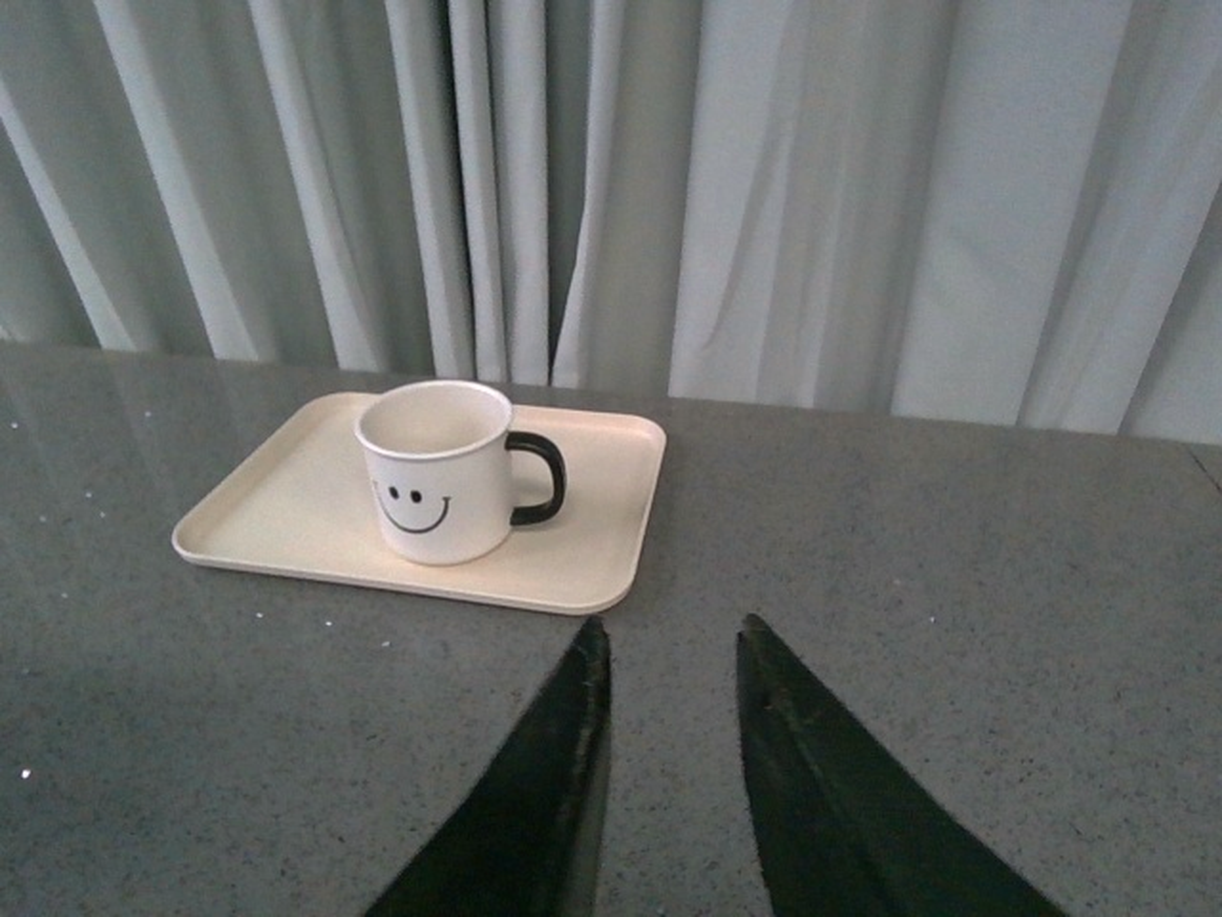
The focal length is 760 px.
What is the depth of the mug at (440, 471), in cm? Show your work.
Physical span ~ 11.1 cm
Endpoints: (373, 489), (555, 443)
Span in the image = sqrt((555 - 373)**2 + (489 - 443)**2) = 188 px
Depth = focal length * physical span / span in the image = 760 * 11.1 / 188 = 44.9 cm
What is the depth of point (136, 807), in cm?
34.5
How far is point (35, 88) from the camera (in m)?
0.635
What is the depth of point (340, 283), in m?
0.677
